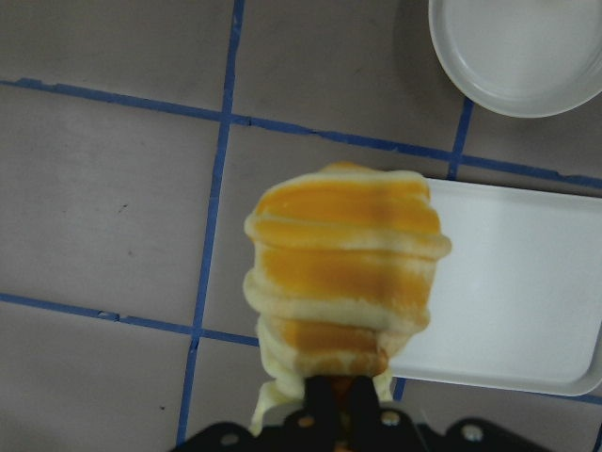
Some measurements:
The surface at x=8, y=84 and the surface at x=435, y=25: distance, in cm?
42.6 cm
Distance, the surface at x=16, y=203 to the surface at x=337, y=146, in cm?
34.8 cm
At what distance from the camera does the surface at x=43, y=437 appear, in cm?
52.5 cm
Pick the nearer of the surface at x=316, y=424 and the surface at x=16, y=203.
the surface at x=316, y=424
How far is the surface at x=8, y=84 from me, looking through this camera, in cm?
44.3 cm
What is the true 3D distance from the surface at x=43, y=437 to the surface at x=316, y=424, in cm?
55.9 cm
